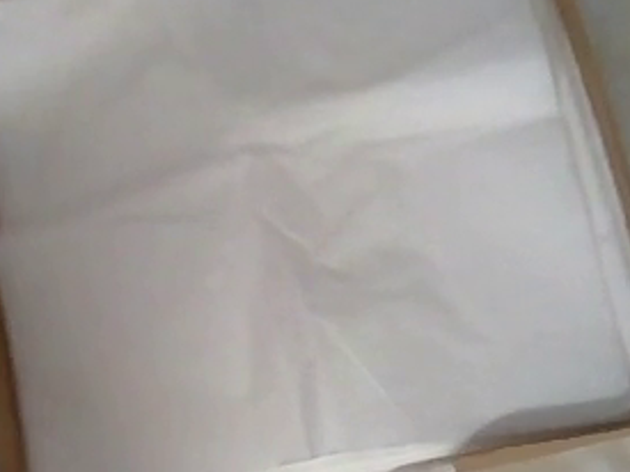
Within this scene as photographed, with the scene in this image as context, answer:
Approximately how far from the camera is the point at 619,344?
261 mm

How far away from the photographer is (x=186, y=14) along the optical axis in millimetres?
320

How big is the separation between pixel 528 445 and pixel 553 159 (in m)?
0.084

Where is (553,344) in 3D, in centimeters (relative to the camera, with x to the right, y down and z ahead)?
(6.6, 3.1, 26.6)

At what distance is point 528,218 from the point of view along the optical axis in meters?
0.277

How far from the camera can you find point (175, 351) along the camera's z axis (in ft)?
0.969

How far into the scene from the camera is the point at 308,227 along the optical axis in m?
0.292

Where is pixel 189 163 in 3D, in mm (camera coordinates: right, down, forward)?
(-43, -25, 307)

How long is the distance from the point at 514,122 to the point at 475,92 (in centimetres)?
1.5

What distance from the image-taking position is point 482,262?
27.6 centimetres

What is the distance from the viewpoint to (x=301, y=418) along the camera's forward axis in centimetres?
27.9

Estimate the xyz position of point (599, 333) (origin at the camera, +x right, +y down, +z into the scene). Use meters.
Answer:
(0.078, 0.027, 0.264)

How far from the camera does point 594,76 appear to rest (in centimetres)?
28.0

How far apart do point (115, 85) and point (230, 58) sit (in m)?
0.044

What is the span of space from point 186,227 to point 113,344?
0.047 metres

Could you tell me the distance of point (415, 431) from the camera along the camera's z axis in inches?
10.56

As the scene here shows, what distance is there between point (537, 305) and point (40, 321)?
16.4 cm

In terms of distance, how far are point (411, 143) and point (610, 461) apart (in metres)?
0.120
